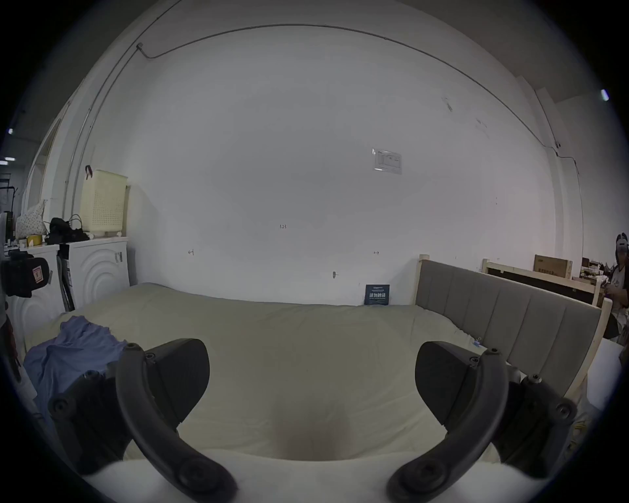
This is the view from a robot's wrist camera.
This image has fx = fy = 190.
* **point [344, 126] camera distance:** 108 centimeters
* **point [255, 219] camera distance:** 110 centimeters
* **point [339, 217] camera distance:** 114 centimeters
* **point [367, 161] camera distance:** 112 centimeters
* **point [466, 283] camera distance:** 68 centimeters
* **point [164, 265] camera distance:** 108 centimeters
